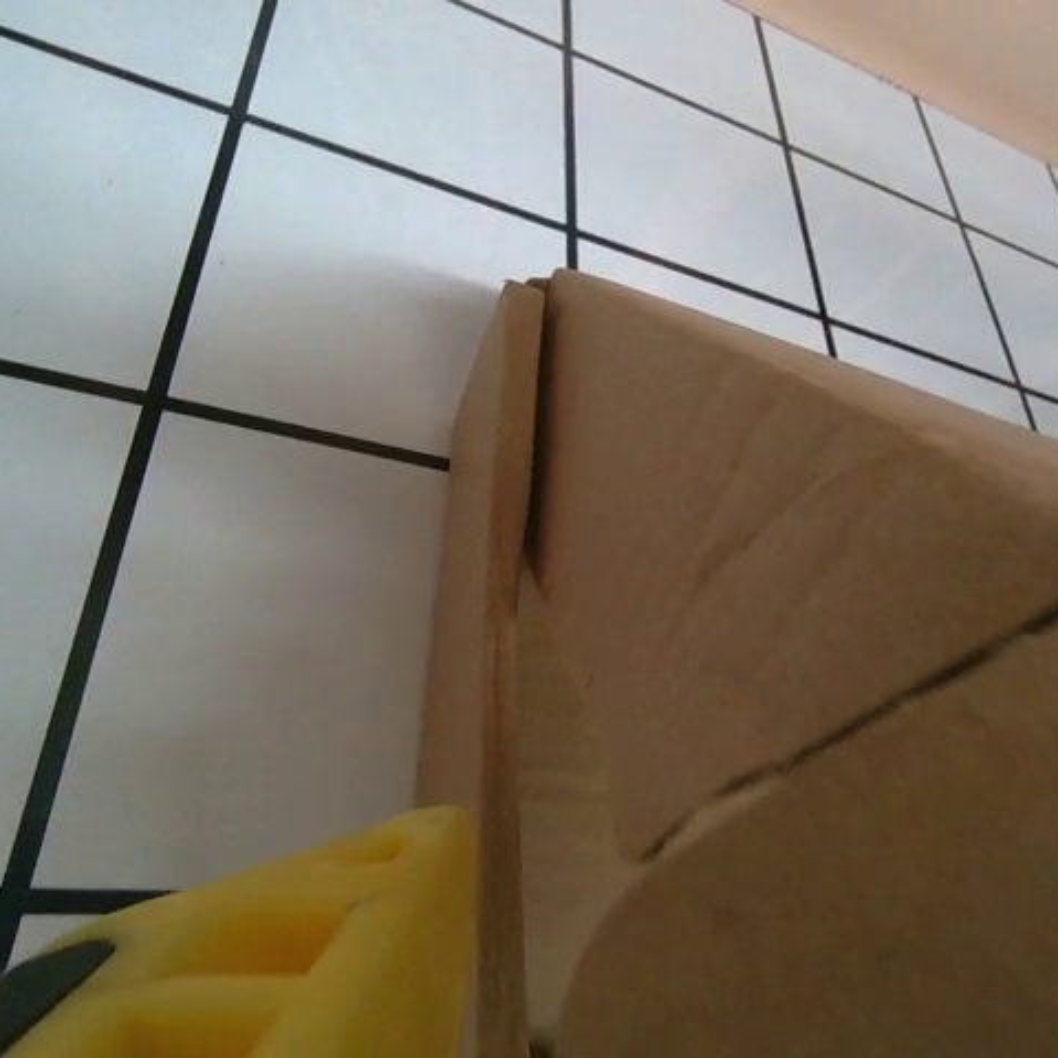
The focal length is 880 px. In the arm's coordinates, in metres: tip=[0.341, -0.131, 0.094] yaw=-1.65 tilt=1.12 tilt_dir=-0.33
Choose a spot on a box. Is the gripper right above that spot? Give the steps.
Box: pixel (876, 721)
Where the gripper would land: (637, 851)
Error right in the picture ≈ 0.001 m
Error up in the picture ≈ 0.001 m
Picture right, in the arm's axes = (cos(yaw), sin(yaw)) = (cos(-1.65), sin(-1.65)) = (-0.079, -0.997)
Picture up, in the arm's axes = (-sin(yaw), cos(yaw)) = (0.997, -0.079)
Move = error right · picture right + error up · picture up = 0.001 · (-0.079, -0.997) + 0.001 · (0.997, -0.079) = (0.001, -0.001) m
New position = tip + move = (0.341, -0.131) + (0.001, -0.001) = (0.342, -0.132) m
Length of the move = √(0.001² + (-0.001)²) = 0.001 m
Lined up (within 0.02 m)? 0.001 < 0.02, so yes
